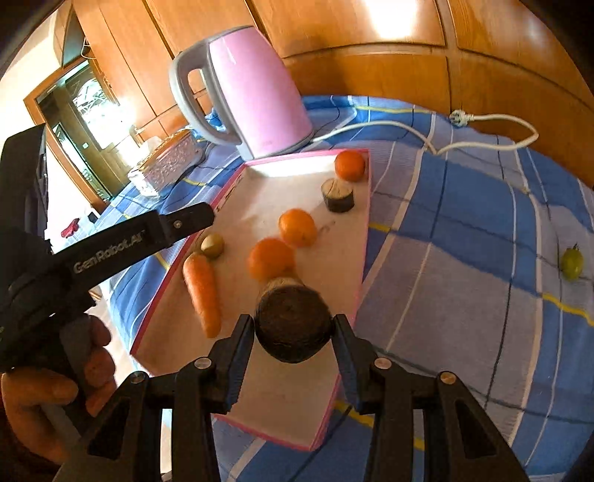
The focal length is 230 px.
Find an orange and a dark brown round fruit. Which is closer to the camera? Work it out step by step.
Orange: at (271, 260), depth ≈ 17.8 cm
Dark brown round fruit: at (293, 326), depth ≈ 10.3 cm
Depths: 10.3 < 17.8
Answer: dark brown round fruit
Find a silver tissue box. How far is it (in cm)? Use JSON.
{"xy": [163, 165], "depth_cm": 41.9}
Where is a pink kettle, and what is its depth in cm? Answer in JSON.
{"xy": [241, 89], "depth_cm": 25.8}
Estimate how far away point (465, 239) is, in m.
0.17
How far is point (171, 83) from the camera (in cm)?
21.3
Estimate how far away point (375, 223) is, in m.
0.21
